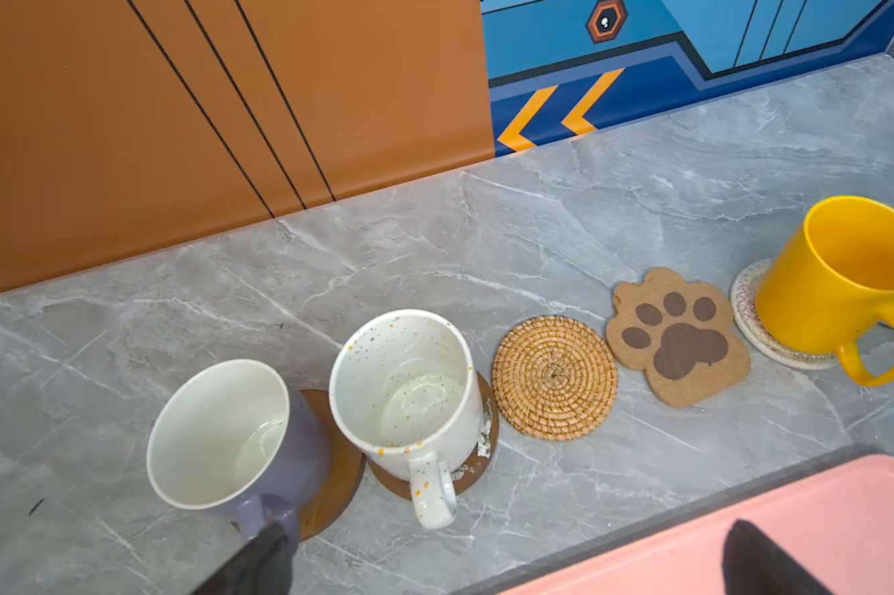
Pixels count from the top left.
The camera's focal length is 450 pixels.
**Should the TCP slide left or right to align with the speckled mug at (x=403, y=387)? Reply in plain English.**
Left, no doubt.

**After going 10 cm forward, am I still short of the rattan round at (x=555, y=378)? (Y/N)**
Y.

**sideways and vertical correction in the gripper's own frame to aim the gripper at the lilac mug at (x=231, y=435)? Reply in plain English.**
To line the gripper up with the lilac mug at (x=231, y=435) in its own frame, it should move 20.4 cm left and 15.1 cm down.

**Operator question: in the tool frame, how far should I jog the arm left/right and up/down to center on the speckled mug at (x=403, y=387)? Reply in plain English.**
The alignment correction needed for the speckled mug at (x=403, y=387) in the end effector's frame is 8.2 cm left and 14.0 cm down.

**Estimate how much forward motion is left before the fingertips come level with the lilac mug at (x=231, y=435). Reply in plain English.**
Approximately 19.7 cm.

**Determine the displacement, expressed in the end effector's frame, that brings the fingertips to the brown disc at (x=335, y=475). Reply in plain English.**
The TCP reaches the brown disc at (x=335, y=475) after a tool-frame translation of 12.9 cm left, 18.2 cm down and 18.8 cm forward.

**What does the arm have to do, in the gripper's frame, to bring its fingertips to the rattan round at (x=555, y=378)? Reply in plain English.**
The gripper should go 4.3 cm right, 14.3 cm down and 24.9 cm forward.

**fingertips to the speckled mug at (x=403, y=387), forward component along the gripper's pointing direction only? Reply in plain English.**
23.5 cm or so.

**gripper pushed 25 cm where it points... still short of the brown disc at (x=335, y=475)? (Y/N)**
N.

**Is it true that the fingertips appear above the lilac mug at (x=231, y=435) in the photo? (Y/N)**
N.

